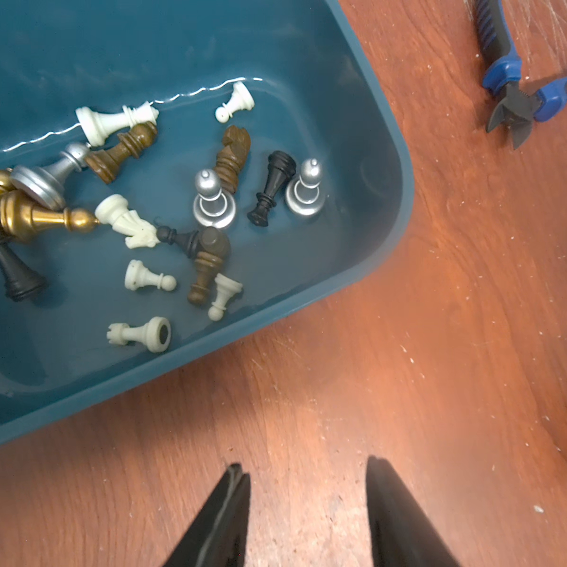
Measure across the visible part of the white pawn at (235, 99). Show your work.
True size: about 2.4 cm
Opposite edges: (216, 110), (249, 92)
Apparent size = sqrt((249 - 216)^2 + (110 - 92)^2) = 38 px
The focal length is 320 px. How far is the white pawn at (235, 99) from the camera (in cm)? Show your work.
Depth = focal length * true size / apparent size = 320 * 2.4 / 38 = 20.2 cm
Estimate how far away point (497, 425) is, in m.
0.199
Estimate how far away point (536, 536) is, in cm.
19.1
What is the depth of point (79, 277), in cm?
18.1
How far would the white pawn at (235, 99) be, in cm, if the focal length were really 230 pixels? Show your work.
Depth = focal length * true size / apparent size = 230 * 2.4 / 38 = 14.5 cm
